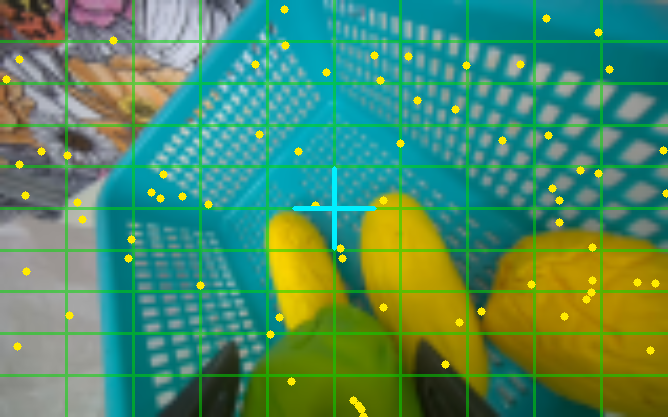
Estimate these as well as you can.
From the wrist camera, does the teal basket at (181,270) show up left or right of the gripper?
left

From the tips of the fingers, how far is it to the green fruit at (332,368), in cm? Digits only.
1.5

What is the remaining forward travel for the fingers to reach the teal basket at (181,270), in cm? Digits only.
9.9

